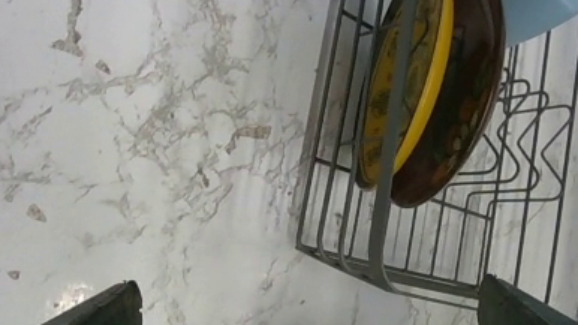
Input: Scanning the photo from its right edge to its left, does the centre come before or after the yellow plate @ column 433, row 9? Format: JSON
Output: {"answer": "after"}
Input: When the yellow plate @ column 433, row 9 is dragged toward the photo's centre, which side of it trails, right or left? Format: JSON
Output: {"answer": "right"}
